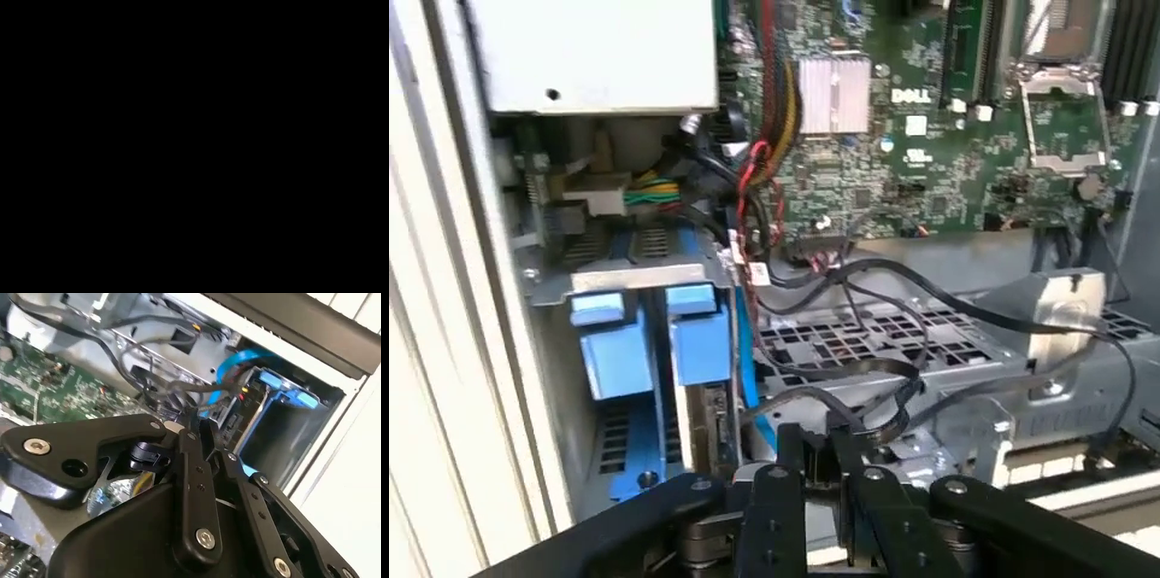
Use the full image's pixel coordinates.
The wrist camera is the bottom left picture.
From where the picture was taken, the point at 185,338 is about 0.236 meters away.
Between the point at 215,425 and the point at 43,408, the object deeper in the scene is the point at 43,408.
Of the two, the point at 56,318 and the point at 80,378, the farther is the point at 80,378.
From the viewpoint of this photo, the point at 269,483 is 0.116 meters away.
